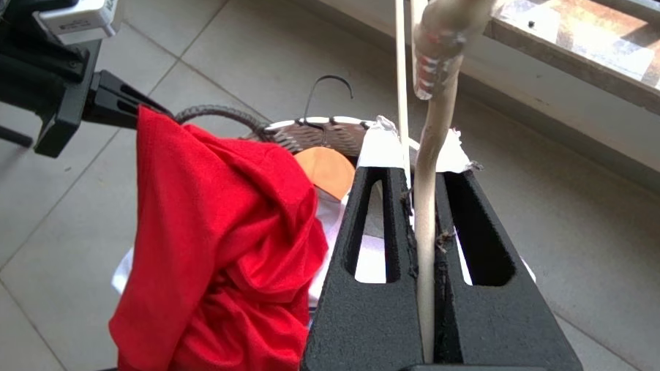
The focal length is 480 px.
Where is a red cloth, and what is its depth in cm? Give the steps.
Location: (209, 321)
Opposite edges: (134, 249), (314, 274)
Apparent span = √((314 - 134)² + (274 - 249)²) = 182 px
Actual span ≈ 16.1 cm
Depth = focal length × actual span / apparent span = 480 × 16.1 / 182 = 42.5 cm
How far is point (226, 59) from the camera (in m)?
1.064
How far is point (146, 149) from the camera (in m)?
0.401
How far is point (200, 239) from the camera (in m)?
0.404
